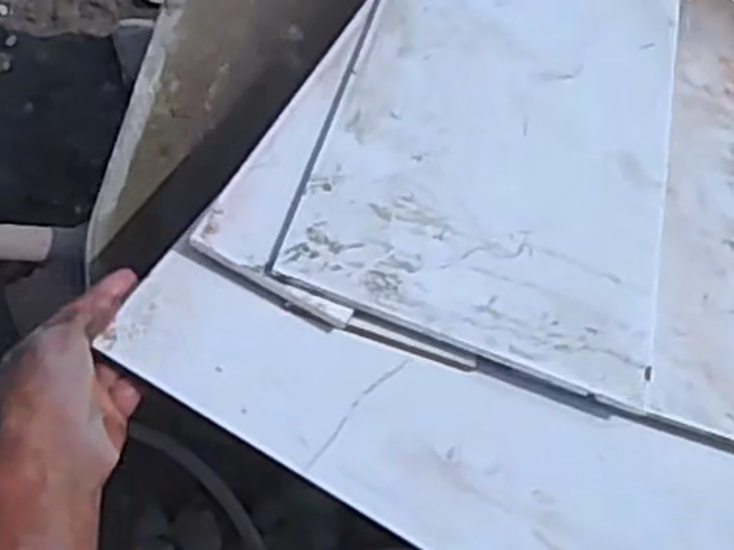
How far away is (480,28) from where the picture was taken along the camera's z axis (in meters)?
0.737

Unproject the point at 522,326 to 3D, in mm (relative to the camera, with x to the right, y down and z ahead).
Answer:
(92, 30, 590)

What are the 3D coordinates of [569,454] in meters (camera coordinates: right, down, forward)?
(0.117, 0.104, 0.589)

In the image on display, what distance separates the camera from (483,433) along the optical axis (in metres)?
0.576

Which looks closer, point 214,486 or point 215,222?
point 215,222

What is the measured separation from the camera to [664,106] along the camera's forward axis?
744mm

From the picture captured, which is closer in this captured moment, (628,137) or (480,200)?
(480,200)

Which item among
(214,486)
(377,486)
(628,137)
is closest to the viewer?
(377,486)

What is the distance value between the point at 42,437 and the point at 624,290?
1.191ft

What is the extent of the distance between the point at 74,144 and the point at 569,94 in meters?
0.756

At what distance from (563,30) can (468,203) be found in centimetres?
21.1

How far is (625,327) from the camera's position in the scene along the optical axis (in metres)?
0.611

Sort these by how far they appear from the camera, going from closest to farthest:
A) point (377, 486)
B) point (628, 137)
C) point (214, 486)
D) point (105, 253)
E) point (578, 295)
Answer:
point (377, 486) → point (578, 295) → point (628, 137) → point (105, 253) → point (214, 486)

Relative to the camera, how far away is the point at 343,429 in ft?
1.820

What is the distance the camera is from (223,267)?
0.578 meters

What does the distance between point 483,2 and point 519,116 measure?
122 millimetres

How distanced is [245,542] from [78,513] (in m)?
0.827

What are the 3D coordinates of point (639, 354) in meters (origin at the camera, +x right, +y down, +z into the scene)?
(0.163, 0.047, 0.604)

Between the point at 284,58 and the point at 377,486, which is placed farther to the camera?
the point at 284,58

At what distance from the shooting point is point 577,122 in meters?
0.708

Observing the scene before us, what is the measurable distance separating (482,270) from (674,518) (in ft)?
0.579

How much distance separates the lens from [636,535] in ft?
1.872

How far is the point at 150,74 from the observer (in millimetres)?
777
